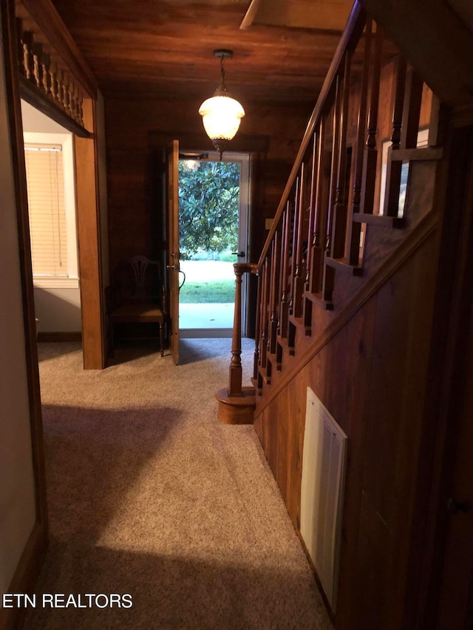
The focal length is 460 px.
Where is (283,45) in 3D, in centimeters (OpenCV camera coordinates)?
(31, -178, 304)

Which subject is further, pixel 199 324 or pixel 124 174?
pixel 199 324

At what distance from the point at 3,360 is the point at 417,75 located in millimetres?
1391

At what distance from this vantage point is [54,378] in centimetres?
380

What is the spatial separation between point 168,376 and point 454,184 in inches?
128

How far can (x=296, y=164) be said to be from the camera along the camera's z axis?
204 centimetres

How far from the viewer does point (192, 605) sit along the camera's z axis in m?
1.65

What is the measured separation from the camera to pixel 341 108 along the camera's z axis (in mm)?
1627

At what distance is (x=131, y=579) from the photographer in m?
1.76

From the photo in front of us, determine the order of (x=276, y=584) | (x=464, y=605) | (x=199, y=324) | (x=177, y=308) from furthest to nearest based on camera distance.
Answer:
(x=199, y=324) > (x=177, y=308) > (x=276, y=584) > (x=464, y=605)

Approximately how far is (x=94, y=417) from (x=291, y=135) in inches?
129

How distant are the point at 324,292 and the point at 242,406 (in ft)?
5.06

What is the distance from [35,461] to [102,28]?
2526mm

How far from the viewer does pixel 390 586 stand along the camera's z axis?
1.16 meters

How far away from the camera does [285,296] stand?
230cm

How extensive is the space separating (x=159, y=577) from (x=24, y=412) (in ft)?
2.67

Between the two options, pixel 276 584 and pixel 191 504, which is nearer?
pixel 276 584

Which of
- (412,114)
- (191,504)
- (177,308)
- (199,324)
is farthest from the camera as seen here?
(199,324)

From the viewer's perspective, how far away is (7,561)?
4.71 feet

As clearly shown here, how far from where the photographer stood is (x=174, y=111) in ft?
14.5

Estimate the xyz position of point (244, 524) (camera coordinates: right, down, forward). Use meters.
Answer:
(0.04, 0.95, 2.10)

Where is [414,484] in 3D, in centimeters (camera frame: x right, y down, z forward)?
(41, 39, 106)

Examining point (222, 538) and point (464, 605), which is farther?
point (222, 538)
